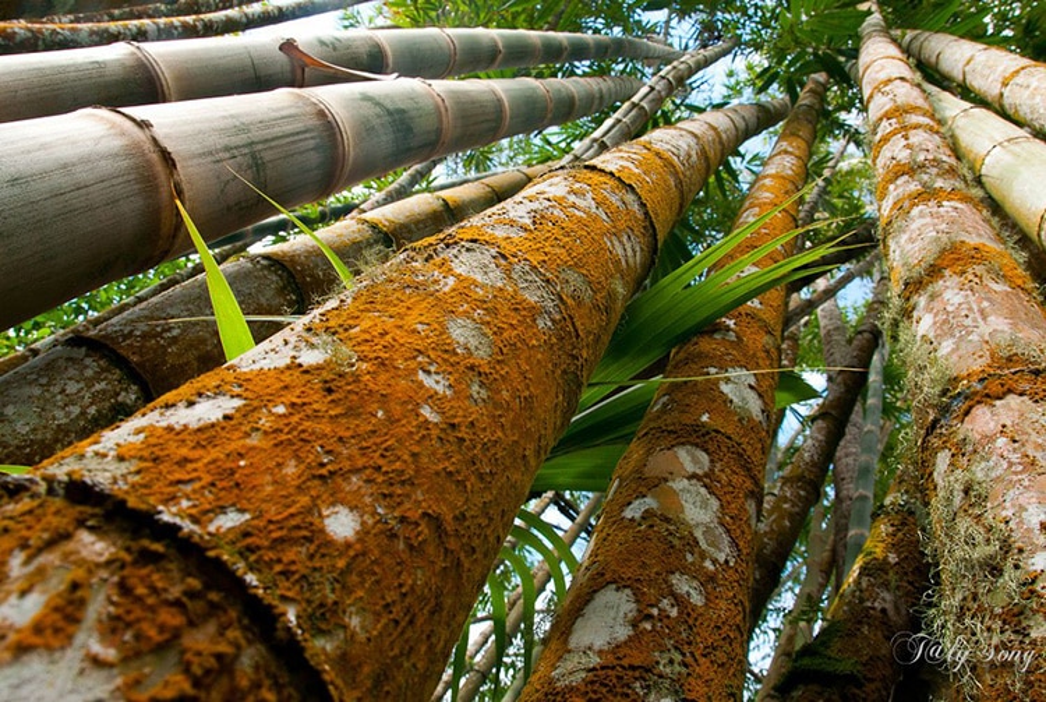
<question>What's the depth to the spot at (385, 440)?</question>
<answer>0.463 meters</answer>
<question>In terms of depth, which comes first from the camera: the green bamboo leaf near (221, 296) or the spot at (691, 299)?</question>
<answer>the green bamboo leaf near (221, 296)</answer>
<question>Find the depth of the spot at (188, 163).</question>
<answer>0.725 meters</answer>
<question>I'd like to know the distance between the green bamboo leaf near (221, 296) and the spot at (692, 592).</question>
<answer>0.453 meters</answer>
